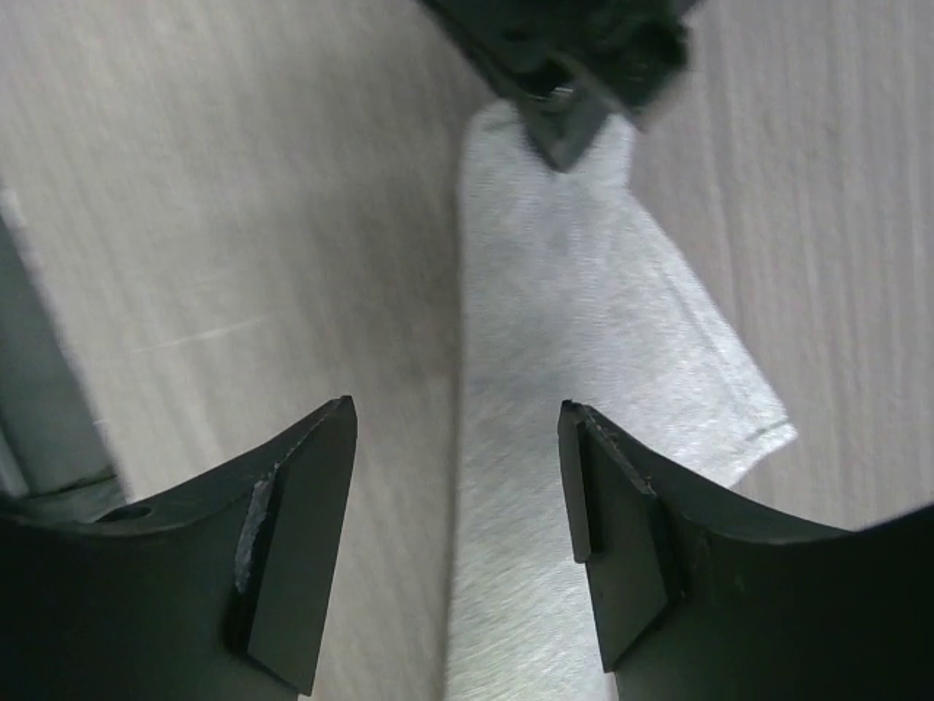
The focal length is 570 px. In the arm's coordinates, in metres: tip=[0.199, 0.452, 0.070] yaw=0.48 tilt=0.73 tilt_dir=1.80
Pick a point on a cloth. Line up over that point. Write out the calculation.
Cloth: pixel (588, 310)
Spot straight below the gripper: (428, 377)
Error right in the image ≈ 0.057 m
Error up in the image ≈ 0.023 m
Image right, in the arm's axes = (cos(yaw), sin(yaw)) = (cos(0.48), sin(0.48)) = (0.887, 0.462)
Image up, in the arm's axes = (-sin(yaw), cos(yaw)) = (-0.462, 0.887)
Move = error right * image right + error up * image up = 0.057 * (0.887, 0.462) + 0.023 * (-0.462, 0.887) = (0.040, 0.047) m
New position = tip + move = (0.199, 0.452) + (0.040, 0.047) = (0.239, 0.499) m
Distance to move = sqrt(0.040^2 + 0.047^2) = 0.062 m
Lined up before moving (within 0.02 m)? 0.062 >= 0.02, so no
